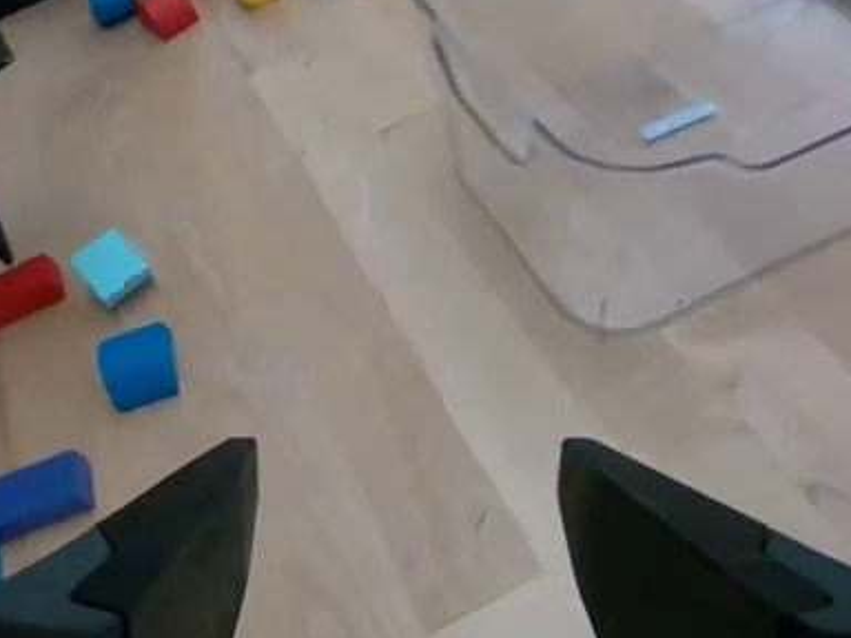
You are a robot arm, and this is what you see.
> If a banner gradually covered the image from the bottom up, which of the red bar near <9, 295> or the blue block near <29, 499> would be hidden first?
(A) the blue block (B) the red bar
(A)
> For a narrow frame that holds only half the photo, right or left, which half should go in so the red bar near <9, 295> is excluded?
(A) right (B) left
(A)
